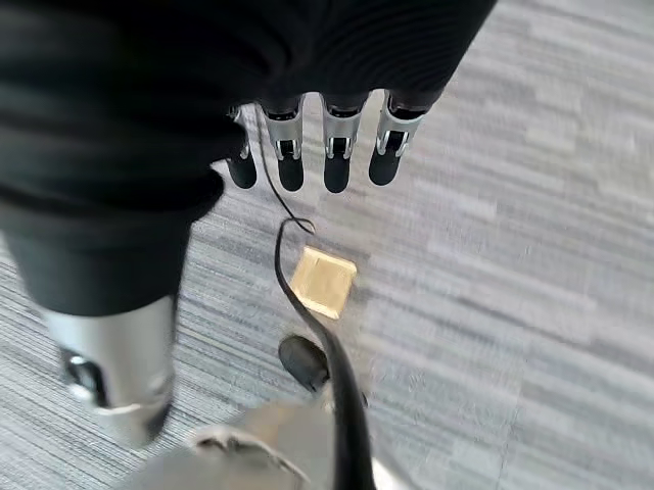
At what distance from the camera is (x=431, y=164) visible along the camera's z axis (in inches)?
26.67

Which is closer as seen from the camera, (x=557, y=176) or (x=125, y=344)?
(x=125, y=344)

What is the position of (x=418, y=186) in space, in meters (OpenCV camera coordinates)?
(0.221, -0.154, 0.667)

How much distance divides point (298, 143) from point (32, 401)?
767mm

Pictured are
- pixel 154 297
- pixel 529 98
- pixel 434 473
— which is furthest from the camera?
pixel 529 98

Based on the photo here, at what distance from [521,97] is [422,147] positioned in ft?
0.85

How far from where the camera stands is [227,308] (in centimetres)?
62.0

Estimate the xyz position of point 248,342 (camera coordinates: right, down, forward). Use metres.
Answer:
(-0.117, 0.153, 0.602)

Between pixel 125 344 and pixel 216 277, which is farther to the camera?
pixel 216 277

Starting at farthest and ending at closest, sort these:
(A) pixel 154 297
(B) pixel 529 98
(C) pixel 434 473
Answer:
1. (B) pixel 529 98
2. (C) pixel 434 473
3. (A) pixel 154 297

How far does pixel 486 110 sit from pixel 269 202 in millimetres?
514

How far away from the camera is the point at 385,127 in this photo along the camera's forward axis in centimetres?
14.8

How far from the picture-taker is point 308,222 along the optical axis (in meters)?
0.66

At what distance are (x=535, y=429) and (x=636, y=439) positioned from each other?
189 millimetres

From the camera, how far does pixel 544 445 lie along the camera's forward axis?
0.56 metres

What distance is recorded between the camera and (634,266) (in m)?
0.63

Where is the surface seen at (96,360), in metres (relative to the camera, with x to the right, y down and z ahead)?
(-0.041, 0.019, 0.062)

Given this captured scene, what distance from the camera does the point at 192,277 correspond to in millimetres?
638

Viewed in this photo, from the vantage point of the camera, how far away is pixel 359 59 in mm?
71

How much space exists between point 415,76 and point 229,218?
0.61m

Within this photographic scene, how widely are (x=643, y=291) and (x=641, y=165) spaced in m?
0.27

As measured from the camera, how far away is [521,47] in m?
0.74

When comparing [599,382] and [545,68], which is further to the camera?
[545,68]
